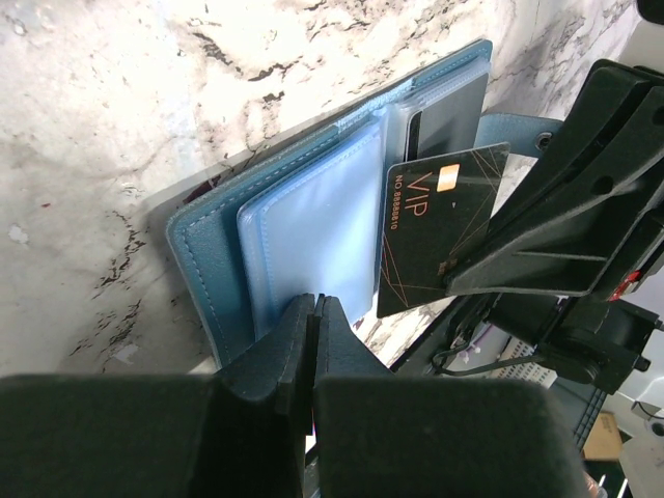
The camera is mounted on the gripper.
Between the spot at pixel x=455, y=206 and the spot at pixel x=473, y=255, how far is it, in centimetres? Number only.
4

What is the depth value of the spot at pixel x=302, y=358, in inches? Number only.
4

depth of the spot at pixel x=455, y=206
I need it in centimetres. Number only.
17

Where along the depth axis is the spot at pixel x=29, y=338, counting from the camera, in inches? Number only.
3

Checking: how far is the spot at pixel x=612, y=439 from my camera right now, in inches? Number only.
101

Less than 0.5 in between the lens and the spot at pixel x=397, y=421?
No

